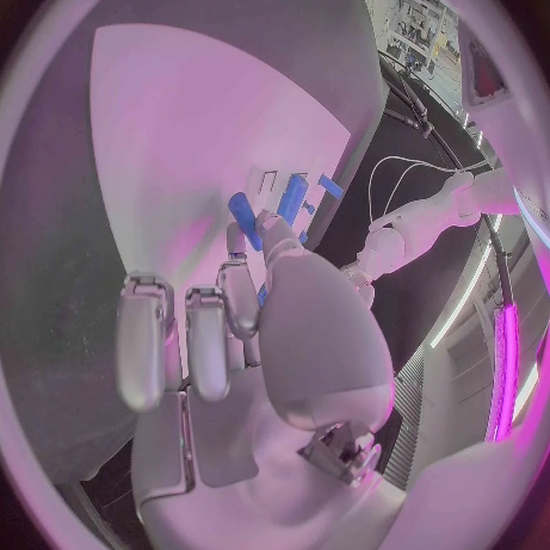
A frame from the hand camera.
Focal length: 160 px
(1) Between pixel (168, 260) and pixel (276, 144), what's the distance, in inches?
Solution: Around 5.1 inches.
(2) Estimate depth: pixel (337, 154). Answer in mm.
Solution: I'd say 280 millimetres.
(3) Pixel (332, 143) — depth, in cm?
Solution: Pixel (332, 143) sits about 23.6 centimetres away.
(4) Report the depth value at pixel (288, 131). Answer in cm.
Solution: Roughly 13.8 centimetres.
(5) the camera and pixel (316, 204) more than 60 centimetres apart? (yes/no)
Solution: No
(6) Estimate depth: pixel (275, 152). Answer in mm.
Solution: 142 millimetres, roughly.
